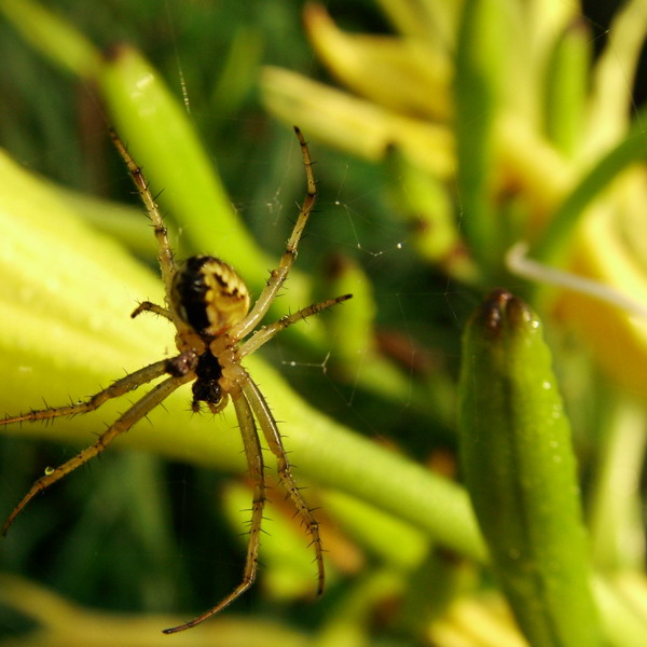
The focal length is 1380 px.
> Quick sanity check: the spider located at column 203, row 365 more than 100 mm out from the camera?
nope
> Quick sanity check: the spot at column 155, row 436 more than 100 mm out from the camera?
nope
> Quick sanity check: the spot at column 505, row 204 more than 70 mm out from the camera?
yep
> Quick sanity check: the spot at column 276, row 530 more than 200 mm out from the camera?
nope
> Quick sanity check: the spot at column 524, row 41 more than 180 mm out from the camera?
nope
